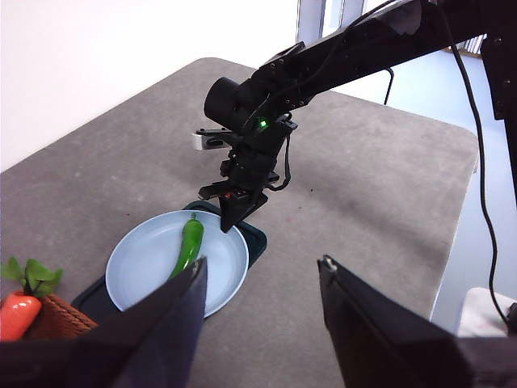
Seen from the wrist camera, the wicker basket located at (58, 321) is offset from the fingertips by 0.25 metres to the left.
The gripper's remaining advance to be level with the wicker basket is 0.26 metres.
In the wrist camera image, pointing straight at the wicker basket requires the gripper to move down.
